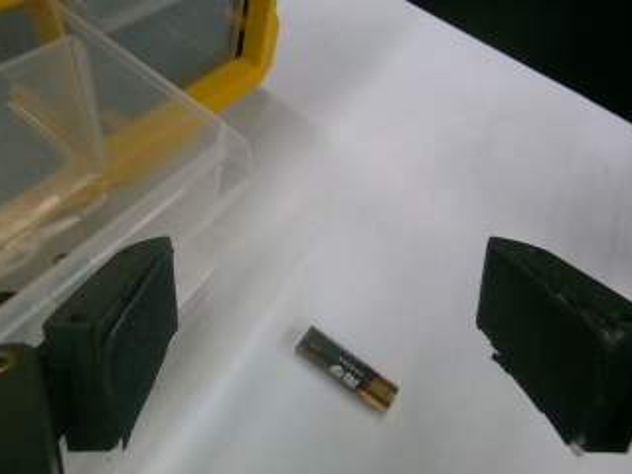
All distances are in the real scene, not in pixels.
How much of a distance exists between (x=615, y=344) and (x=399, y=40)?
36.0 cm

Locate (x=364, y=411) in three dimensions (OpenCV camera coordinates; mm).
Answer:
(22, 81, 199)

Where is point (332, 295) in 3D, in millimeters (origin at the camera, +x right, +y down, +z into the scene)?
(8, 31, 227)

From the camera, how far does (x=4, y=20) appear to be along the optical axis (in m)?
0.13

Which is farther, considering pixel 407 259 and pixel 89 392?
pixel 407 259

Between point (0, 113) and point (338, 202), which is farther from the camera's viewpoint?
point (338, 202)

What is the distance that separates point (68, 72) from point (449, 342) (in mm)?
212

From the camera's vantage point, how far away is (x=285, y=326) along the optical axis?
210 mm

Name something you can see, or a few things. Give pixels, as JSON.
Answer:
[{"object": "pulled-out clear drawer", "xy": [12, 186]}]

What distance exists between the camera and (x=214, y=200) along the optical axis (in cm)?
12.5

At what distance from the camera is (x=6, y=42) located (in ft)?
0.45

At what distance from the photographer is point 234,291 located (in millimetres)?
212

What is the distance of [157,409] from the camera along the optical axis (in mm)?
175

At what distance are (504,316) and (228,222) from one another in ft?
0.56

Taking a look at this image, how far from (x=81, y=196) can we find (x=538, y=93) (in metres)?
0.37

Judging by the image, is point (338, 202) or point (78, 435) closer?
point (78, 435)

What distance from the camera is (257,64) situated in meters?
0.27

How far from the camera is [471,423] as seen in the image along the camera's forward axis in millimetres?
211
